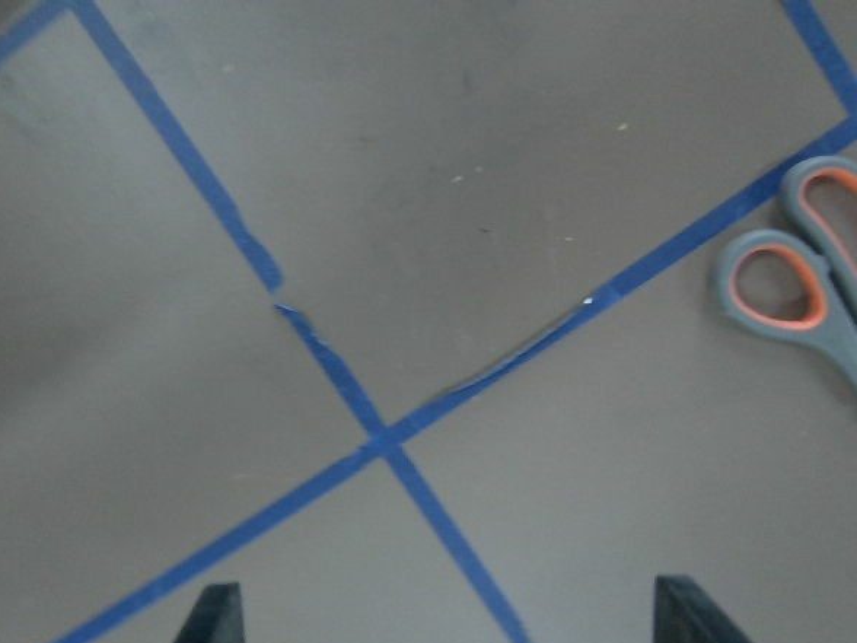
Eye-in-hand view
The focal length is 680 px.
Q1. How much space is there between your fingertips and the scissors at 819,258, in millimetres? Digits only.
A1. 219

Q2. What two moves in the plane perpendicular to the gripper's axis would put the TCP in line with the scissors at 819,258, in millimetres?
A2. 160 to the right / 83 up

